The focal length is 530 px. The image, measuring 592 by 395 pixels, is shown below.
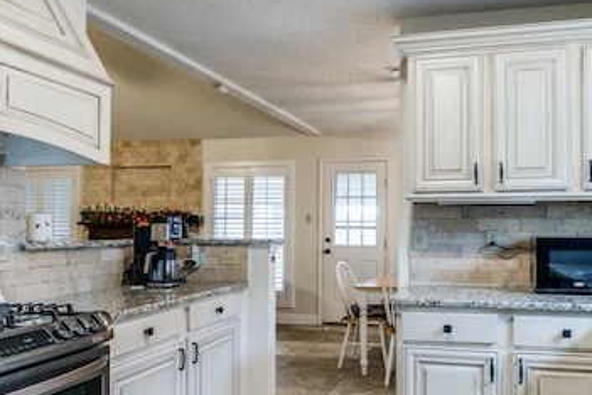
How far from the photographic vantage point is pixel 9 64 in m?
1.98

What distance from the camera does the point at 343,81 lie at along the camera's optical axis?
430cm

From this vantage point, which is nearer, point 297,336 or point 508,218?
point 508,218

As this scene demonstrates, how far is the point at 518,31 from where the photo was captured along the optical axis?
7.96ft

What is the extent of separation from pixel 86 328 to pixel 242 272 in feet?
4.91

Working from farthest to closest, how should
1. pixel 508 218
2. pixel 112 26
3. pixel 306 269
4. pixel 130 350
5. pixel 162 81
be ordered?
pixel 306 269 > pixel 162 81 > pixel 112 26 > pixel 508 218 > pixel 130 350

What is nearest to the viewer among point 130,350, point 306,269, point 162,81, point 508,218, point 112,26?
point 130,350

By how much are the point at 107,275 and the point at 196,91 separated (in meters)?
2.92

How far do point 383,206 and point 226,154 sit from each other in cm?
222

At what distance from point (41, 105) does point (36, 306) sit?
2.39 feet

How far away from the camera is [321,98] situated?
4895 mm

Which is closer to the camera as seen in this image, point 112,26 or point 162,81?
point 112,26

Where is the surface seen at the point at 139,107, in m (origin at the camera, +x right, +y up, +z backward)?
(-1.67, 0.97, -6.17)

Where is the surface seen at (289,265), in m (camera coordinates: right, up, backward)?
(-0.06, -0.88, -6.80)

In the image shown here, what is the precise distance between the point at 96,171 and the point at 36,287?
5383mm

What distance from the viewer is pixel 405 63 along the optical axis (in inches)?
112

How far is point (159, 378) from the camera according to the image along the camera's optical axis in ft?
8.08

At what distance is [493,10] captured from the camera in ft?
9.08

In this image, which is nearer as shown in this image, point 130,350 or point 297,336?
point 130,350

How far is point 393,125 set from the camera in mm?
6002

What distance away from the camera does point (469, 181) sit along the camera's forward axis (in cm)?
250

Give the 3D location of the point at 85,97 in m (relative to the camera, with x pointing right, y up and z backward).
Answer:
(-0.83, 0.40, -2.31)

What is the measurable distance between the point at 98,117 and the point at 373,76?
2.33 metres
